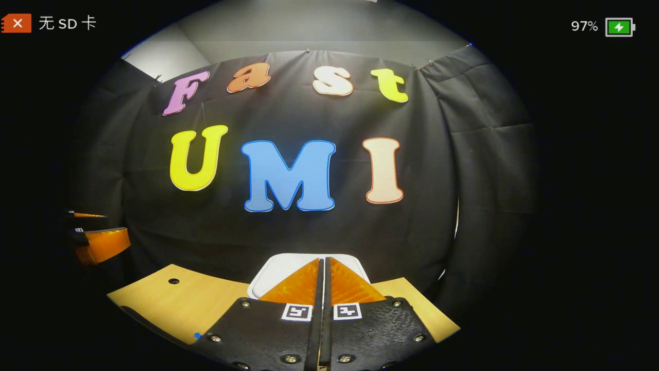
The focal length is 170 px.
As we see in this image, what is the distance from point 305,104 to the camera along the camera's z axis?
58.3cm

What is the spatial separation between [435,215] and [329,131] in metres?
0.635

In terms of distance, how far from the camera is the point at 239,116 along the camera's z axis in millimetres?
524

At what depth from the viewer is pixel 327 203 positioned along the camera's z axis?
1.965 ft

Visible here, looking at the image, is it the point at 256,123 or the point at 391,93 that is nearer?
the point at 256,123

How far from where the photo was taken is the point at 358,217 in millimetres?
617

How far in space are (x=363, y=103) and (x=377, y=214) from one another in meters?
0.543

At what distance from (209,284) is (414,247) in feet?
3.038

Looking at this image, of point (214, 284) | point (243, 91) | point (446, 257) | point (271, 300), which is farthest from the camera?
point (446, 257)

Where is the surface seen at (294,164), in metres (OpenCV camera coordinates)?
(-0.121, -0.103, 0.573)

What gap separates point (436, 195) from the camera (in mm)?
640

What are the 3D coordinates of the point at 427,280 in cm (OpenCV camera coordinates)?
(53.6, 55.6, 63.2)

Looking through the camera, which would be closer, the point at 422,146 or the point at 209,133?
the point at 209,133

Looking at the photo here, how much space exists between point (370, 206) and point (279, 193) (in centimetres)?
34.7

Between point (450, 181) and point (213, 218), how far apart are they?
3.493 feet

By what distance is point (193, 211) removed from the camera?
0.487 meters

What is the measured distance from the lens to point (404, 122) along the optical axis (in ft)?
2.122

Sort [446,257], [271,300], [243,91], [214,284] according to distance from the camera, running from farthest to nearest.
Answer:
1. [446,257]
2. [243,91]
3. [214,284]
4. [271,300]

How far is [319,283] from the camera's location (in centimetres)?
9.8

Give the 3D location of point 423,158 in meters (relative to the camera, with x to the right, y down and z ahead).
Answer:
(0.437, -0.161, 0.647)

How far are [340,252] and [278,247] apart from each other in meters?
0.241

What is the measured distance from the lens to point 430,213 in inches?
25.17

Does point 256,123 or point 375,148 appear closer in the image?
point 256,123
